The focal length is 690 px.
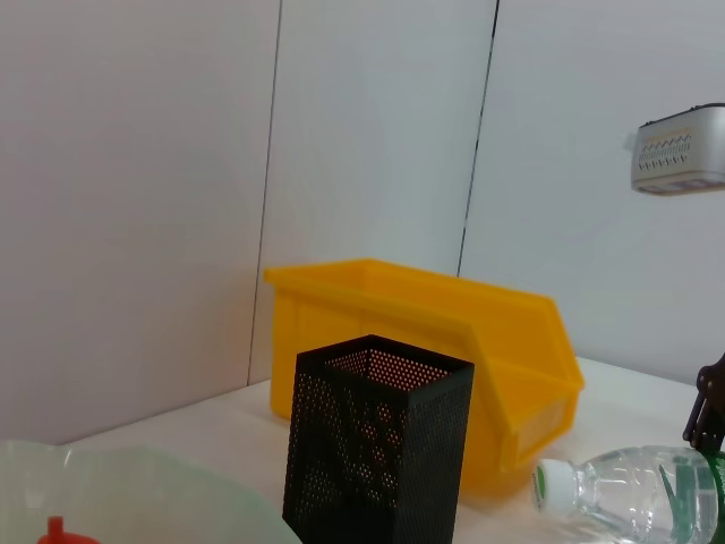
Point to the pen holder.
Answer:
(378, 453)

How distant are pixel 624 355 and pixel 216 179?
1.776 feet

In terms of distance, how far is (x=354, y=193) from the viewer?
27.19 inches

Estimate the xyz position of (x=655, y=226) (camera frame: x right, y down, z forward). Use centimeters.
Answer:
(34.2, -5.5, 79.3)

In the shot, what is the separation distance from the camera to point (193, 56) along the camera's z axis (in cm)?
49.1

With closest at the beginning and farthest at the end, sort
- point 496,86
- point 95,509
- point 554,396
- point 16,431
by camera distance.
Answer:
point 95,509
point 16,431
point 554,396
point 496,86

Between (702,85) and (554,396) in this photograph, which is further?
(702,85)

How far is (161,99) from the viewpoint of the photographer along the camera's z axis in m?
0.47

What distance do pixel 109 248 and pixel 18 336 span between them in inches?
3.11

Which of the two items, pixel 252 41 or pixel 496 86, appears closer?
pixel 252 41

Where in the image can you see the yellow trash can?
[453,329]

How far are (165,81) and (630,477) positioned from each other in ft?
1.28

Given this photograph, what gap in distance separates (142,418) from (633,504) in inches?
13.36

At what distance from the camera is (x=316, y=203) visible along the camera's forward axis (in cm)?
64.2

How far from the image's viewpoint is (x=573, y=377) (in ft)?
1.72

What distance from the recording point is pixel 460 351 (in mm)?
437

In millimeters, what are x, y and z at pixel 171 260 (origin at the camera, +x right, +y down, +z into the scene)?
(-135, -11, 509)

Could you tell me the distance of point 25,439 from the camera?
17.25 inches

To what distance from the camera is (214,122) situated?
1.705 feet
